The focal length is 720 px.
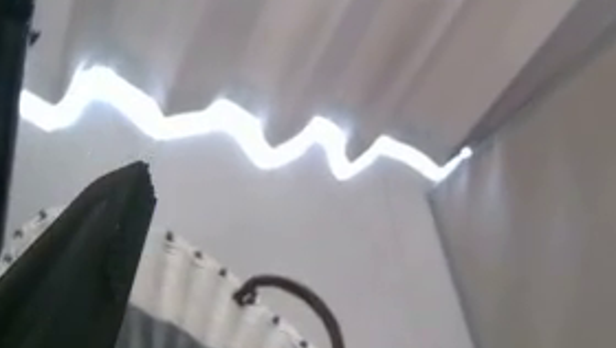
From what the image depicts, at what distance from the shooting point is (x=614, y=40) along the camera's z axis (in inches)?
51.23

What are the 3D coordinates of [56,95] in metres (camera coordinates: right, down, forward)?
(-0.456, -0.142, 1.341)

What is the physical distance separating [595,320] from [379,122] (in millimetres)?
614

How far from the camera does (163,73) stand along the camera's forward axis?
54.47 inches

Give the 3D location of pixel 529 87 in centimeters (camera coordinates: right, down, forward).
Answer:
(46.8, -18.4, 147.5)

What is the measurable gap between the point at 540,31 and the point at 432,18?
0.736 feet

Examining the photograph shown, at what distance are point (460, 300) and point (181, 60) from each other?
74.5cm

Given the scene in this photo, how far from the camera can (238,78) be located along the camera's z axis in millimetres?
1412

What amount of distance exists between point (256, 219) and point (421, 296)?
0.375m

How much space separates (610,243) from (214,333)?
2.421ft

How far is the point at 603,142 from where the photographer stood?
1271 mm

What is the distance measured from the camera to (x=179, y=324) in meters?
0.867

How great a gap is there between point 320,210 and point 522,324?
46.1cm

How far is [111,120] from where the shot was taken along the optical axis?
4.494 feet

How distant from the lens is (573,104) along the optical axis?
135.4 cm

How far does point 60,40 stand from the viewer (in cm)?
128.3

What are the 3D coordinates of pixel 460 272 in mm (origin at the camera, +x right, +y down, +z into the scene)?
(330, 210, 1503)

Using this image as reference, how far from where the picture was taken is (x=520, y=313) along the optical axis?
1341 millimetres
